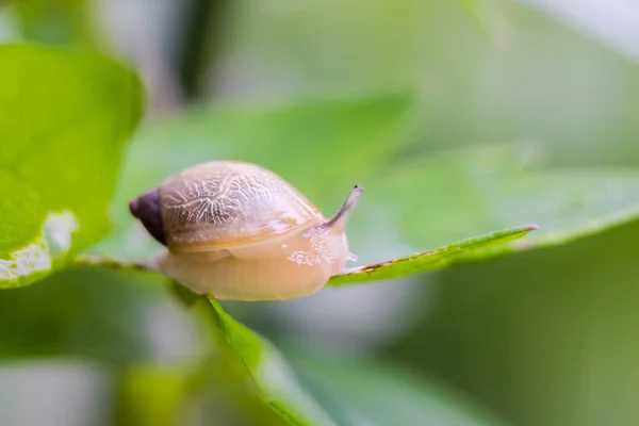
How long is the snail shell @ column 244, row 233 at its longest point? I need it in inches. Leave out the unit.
0.5

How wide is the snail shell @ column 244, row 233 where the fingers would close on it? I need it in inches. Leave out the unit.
0.3

